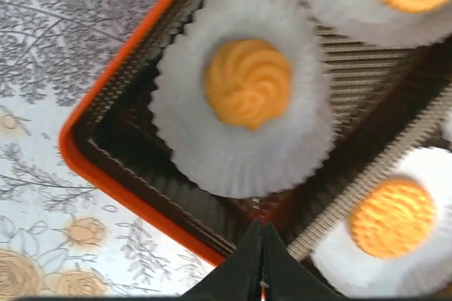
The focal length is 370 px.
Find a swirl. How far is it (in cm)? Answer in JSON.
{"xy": [248, 74], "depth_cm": 16.3}
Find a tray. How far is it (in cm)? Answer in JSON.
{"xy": [398, 87], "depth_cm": 17.8}
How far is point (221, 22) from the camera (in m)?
0.162
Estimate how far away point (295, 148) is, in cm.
18.1
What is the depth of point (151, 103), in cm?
15.8
